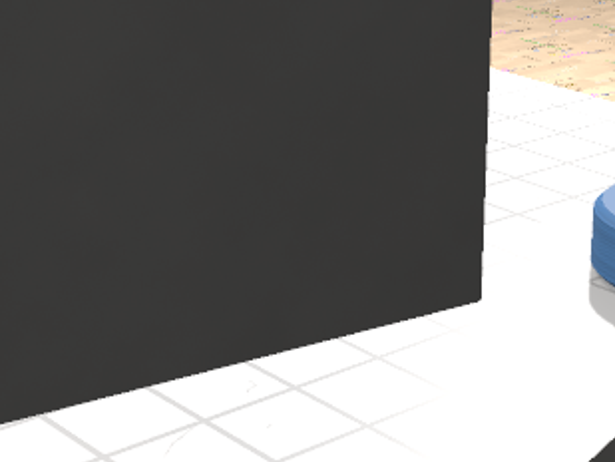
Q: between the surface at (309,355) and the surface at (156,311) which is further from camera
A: the surface at (309,355)
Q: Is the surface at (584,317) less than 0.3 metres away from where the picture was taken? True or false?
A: false
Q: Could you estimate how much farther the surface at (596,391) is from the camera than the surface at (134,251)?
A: 0.175 metres
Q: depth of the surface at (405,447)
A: 0.591 metres
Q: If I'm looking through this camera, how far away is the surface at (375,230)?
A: 0.501 metres
